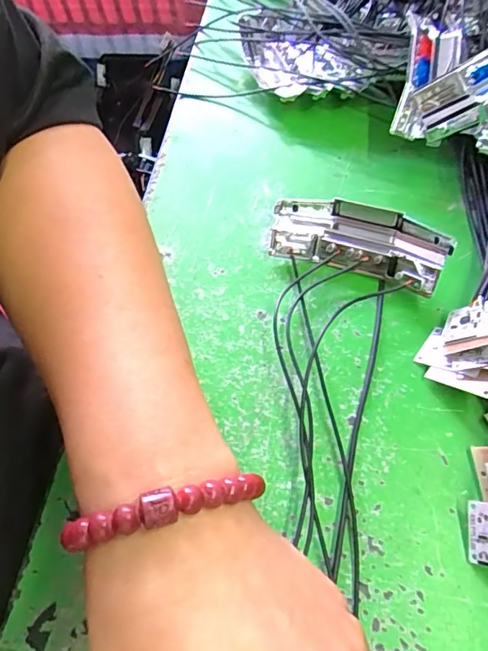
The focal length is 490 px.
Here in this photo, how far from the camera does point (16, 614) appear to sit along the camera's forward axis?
209mm

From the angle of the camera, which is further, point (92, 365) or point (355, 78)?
point (355, 78)

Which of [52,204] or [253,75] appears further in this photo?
[253,75]

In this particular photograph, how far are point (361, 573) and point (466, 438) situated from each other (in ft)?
0.263

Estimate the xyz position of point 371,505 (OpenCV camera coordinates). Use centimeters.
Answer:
(5.7, 8.1, 22.2)

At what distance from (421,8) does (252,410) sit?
0.303 m

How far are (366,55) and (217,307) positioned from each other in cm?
21.7

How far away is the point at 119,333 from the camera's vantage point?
17.3 centimetres

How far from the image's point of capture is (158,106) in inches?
33.12

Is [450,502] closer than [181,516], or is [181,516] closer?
[181,516]

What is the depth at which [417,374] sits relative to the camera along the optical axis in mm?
253

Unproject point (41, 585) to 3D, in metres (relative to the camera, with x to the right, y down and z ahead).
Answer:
(-0.088, 0.113, 0.214)

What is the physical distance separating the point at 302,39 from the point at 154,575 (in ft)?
1.233

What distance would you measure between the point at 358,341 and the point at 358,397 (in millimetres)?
33

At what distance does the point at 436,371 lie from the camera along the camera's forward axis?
0.248 m

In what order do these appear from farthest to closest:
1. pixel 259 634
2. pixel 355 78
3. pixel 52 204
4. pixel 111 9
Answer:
pixel 111 9 > pixel 355 78 > pixel 52 204 > pixel 259 634

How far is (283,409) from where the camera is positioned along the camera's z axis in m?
0.249

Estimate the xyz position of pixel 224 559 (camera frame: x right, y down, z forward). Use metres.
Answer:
(-0.006, 0.067, 0.141)

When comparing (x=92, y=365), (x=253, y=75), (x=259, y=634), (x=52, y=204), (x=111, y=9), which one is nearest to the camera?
(x=259, y=634)

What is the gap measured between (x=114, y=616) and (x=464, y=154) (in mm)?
328

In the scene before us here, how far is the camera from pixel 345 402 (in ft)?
0.814

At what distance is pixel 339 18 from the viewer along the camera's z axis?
36.2 cm

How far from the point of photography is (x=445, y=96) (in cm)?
29.7
